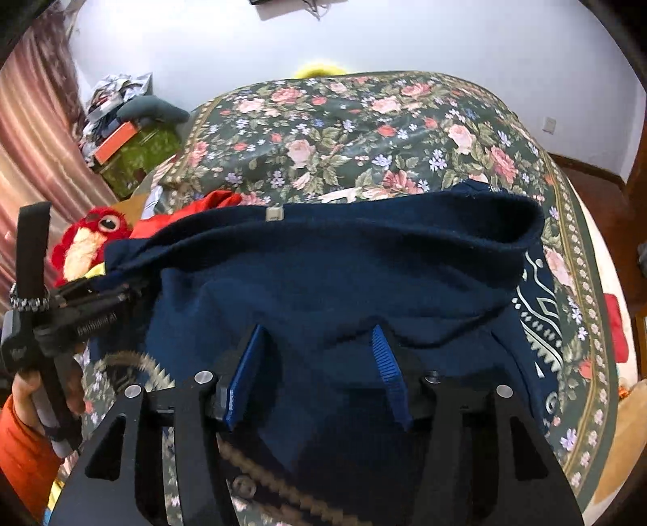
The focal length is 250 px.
I need the actual distance from the spot at column 181, row 105 to the spot at column 148, row 95, not the on-screen one. Measure in inches. No need to be exact. Answer: 10
quick q: the spot at column 327, row 320 farther from cam than the spot at column 181, row 105? Reply YES or NO. Answer: NO.
Estimate depth: the spot at column 266, row 296. Measure in inches. No need to be exact. Answer: 5
Tell me the distance from the camera to the spot at column 320, row 401. Measure in inches. No need to be exact. Answer: 4
What is the depth value of the spot at column 148, row 95, in inches? No need to be exact. Answer: 39
Tell me the distance from the viewpoint to the spot at column 183, row 100. Measure in inches. No need to be exact. Answer: 45
What distance separates the spot at column 183, row 100 from the spot at column 320, row 401, in inches? No need to be exact. Answer: 68
